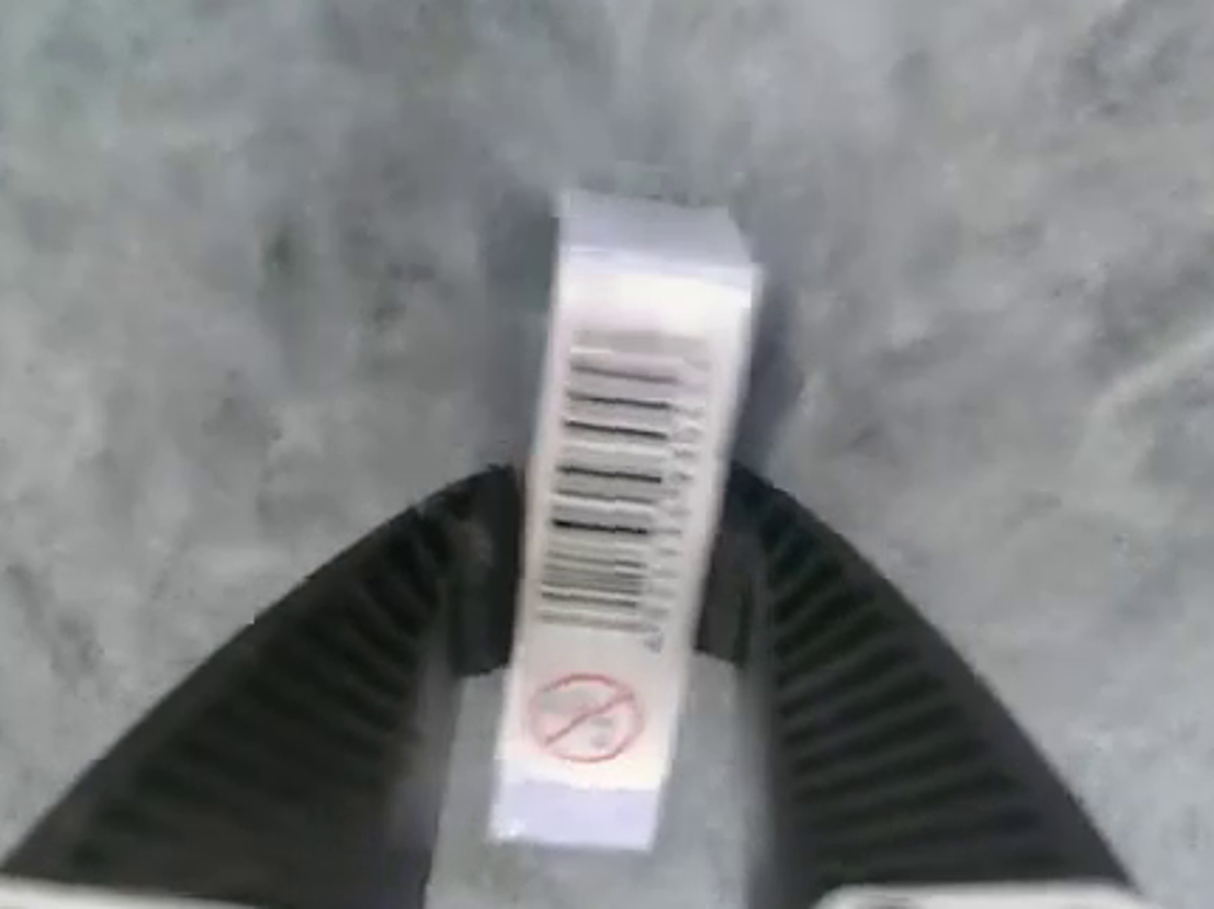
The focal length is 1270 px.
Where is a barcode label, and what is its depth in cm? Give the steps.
Location: (630, 424)
Endpoints: (552, 476), (683, 497)
Apparent size = √((683 - 552)² + (497 - 476)²) = 133 px
Physical size ≈ 1.1 cm
Distance = focal length × physical size / apparent size = 1270 × 1.1 / 133 = 10.5 cm
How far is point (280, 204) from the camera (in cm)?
11.1
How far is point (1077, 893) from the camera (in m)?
0.079
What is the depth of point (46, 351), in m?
0.117
